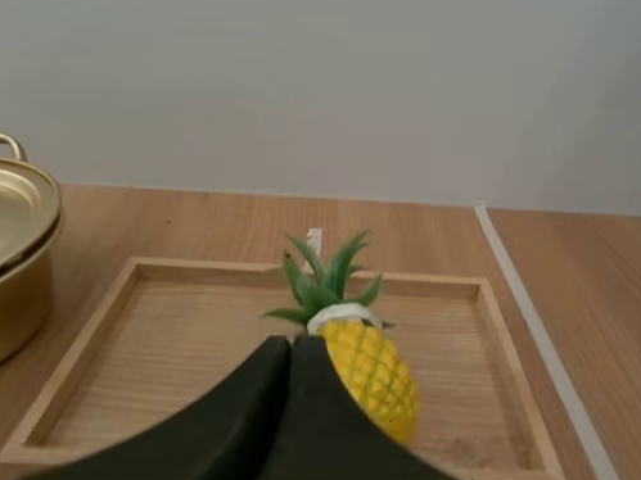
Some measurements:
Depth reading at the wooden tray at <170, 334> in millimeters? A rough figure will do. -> 325
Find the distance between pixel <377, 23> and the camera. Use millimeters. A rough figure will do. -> 410
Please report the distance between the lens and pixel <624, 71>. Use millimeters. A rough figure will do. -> 423
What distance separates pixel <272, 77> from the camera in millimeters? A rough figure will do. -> 440
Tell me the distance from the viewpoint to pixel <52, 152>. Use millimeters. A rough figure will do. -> 490
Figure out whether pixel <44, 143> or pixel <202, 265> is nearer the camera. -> pixel <202, 265>
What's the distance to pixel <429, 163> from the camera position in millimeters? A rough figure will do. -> 480
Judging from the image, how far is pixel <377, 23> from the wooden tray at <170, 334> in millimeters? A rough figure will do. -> 294
